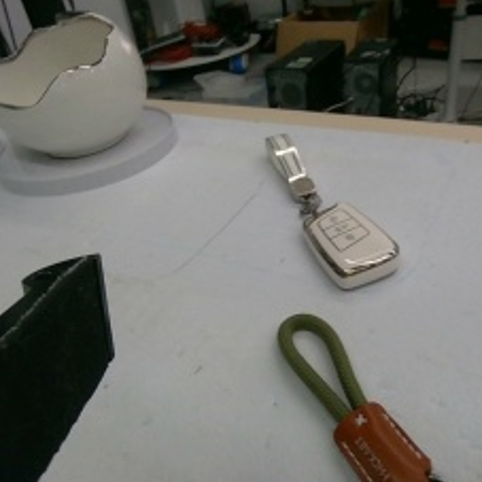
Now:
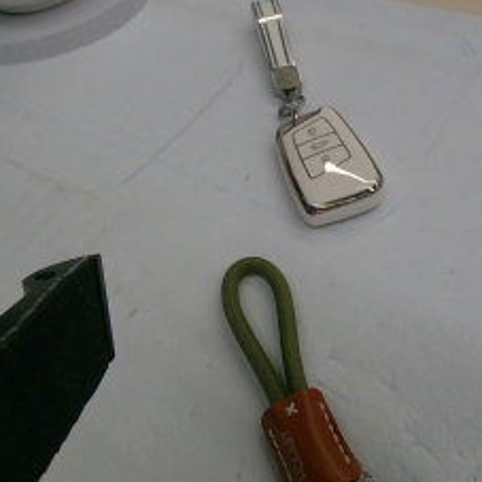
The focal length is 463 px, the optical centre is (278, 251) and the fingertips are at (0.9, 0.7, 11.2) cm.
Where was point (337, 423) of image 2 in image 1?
[403, 429]
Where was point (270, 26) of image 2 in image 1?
[286, 154]
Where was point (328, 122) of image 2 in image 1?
[345, 211]
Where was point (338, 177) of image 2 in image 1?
[362, 248]
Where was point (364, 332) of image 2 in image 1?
[407, 363]
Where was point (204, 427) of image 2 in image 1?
[280, 453]
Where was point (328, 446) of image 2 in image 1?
[398, 447]
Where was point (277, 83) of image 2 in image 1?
[296, 191]
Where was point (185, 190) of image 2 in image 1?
[230, 273]
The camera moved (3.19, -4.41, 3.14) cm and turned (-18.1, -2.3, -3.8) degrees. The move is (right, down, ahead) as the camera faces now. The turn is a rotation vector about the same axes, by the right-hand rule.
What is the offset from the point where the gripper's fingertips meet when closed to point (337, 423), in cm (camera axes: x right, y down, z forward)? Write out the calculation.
Match in image 1: (403, 429)
Lens distortion: small
With the camera's turn undone = (403, 429) rotated by (18.1, 2.3, 3.8) degrees = (407, 284)
Disparity in y = 284 - 423 = -139 px
Pixels from centre = 284 - 251 = 33 px
Depth = (focal length * move down - pixels from centre * move ahead) / disparity = (463 * (-4.41) - 33 * 3.14) / (-139) = (-2041.83 - 103.62) / (-139) = -2145.45 / (-139) = 15.4 cm
Right of the camera = (x - centre x) * depth / focal length = (337 - 278) * 15.4 / 463 = 2.0 cm
Down from the camera = (y - centre y) * depth / focal length = (423 - 251) * 15.4 / 463 = 5.7 cm
Offset = (right, down, depth) - fingertips = (2.0, 5.7, 15.4) - (0.9, 0.7, 11.2) = (1.1, 5.0, 4.2) cm
Would closing now pinch that exact spot? no
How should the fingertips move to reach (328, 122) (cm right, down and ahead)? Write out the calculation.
Match in image 1: (345, 211)
Lens distortion: small
With the camera's turn undone = (345, 211) rotated by (18.1, 2.3, 3.8) degrees = (378, 59)
Disparity in y = 59 - 122 = -63 px
Pixels from centre = 59 - 251 = -192 px
Depth = (focal length * move down - pixels from centre * move ahead) / disparity = (463 * (-4.41) - (-192) * 3.14) / (-63) = (-2041.83 - (-602.88)) / (-63) = -1438.95 / (-63) = 22.8 cm
Right of the camera = (x - centre x) * depth / focal length = (328 - 278) * 22.8 / 463 = 2.5 cm
Down from the camera = (y - centre y) * depth / focal length = (122 - 251) * 22.8 / 463 = -6.4 cm
Offset = (right, down, depth) - fingertips = (2.5, -6.4, 22.8) - (0.9, 0.7, 11.2) = (1.6, -7.1, 11.6) cm
Would closing now pinch that exact spot? no
